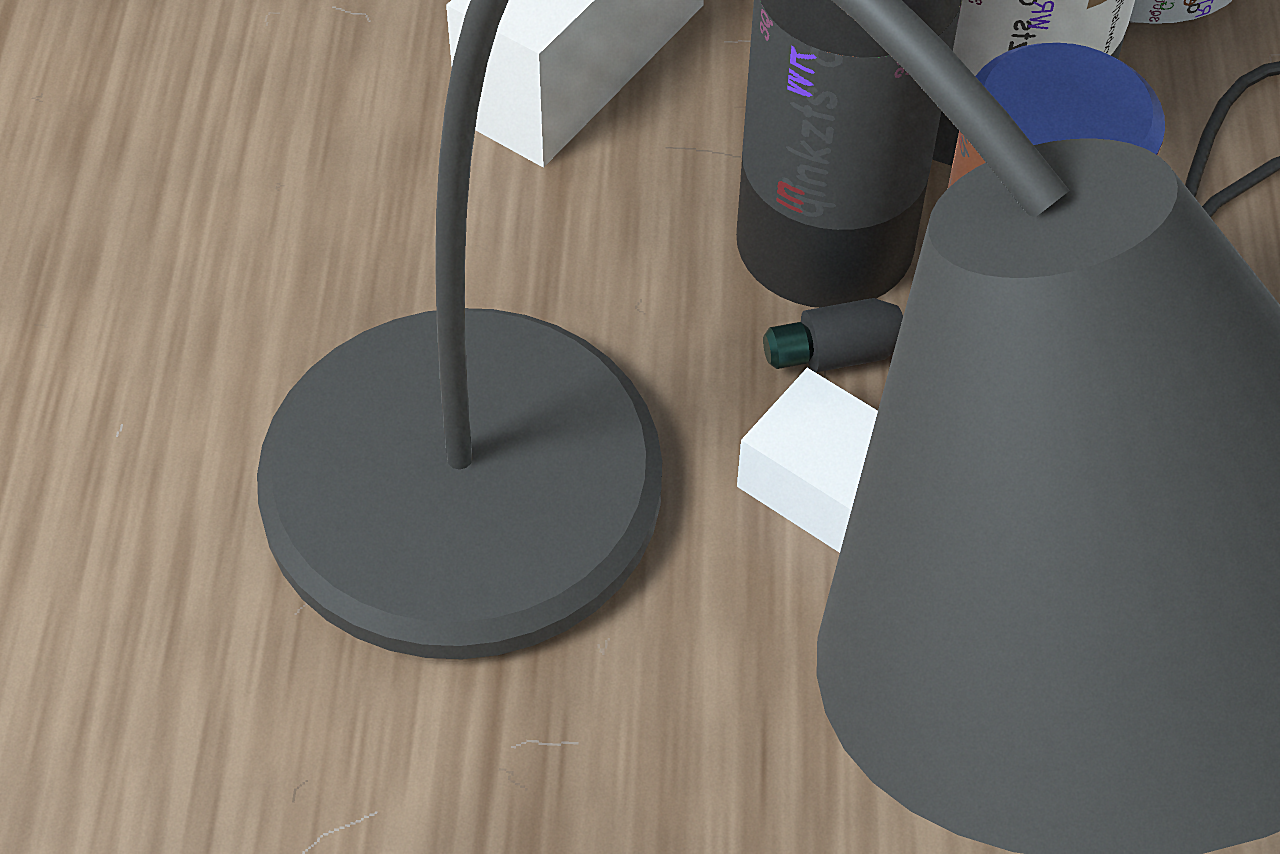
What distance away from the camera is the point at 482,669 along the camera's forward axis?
603 mm

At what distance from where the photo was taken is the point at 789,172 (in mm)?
634

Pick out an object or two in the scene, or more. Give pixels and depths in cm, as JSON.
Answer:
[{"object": "block", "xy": [809, 456], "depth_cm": 61.6}]

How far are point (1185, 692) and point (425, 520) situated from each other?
12.48 inches

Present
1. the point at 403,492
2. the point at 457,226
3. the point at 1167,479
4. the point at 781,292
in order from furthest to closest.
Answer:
the point at 781,292 → the point at 403,492 → the point at 457,226 → the point at 1167,479

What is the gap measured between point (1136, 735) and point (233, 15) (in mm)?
516

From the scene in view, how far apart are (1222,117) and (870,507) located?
415mm

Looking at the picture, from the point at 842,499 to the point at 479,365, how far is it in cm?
12.1

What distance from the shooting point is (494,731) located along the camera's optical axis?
1.943 feet

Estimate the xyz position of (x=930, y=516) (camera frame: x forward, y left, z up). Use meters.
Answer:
(0.345, -0.048, -0.015)

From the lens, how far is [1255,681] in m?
0.332

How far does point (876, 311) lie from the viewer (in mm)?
654

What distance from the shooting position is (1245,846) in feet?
1.886

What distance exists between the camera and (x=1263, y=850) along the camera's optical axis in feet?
1.884

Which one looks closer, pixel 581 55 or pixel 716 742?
pixel 716 742

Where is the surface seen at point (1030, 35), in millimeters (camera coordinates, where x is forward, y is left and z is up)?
(662, -124, 125)

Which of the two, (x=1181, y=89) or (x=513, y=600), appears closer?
(x=513, y=600)

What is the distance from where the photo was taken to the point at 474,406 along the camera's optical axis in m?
0.634
